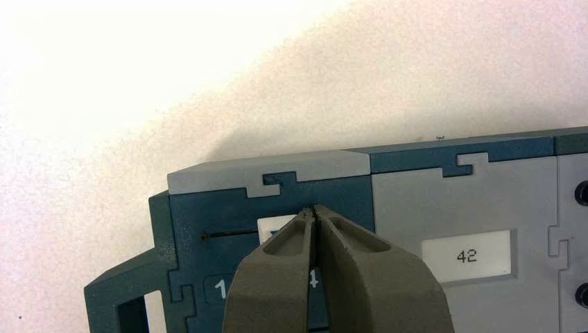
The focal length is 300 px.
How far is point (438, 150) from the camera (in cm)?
15.0
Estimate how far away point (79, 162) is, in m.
0.224
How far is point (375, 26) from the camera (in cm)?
22.9
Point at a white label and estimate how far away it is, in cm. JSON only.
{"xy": [468, 257], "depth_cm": 15.7}
